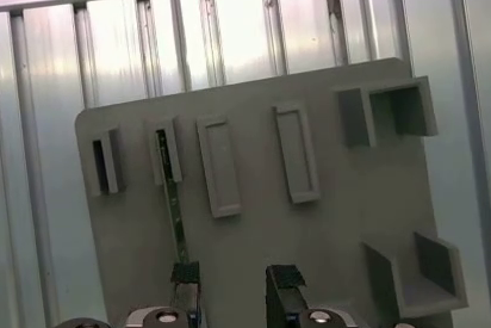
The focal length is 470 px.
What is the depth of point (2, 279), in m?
0.287
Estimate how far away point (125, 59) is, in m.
0.295
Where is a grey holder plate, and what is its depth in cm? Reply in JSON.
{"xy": [302, 171], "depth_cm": 27.8}
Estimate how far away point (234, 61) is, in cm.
29.5
